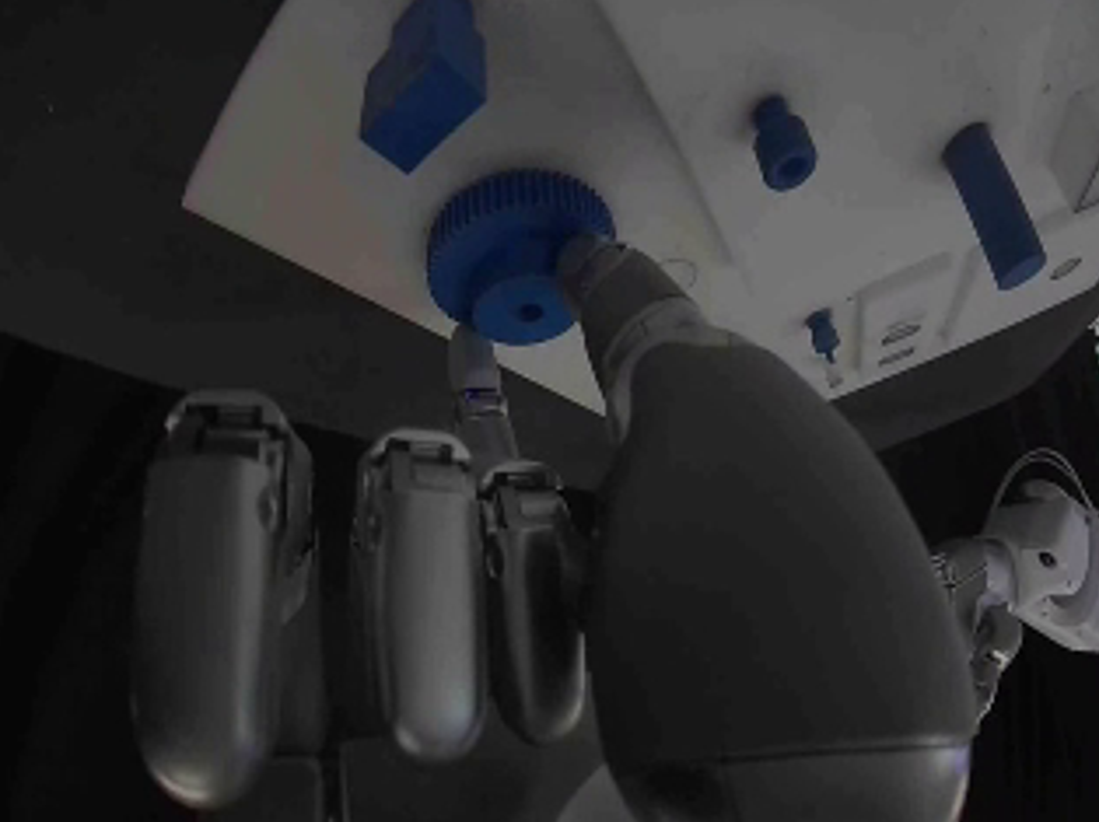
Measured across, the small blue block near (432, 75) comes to 2.6 centimetres.
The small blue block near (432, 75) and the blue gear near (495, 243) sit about 5.8 centimetres from each other.
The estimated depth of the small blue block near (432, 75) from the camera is 6.7 centimetres.
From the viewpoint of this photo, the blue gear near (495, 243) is 12.5 centimetres away.
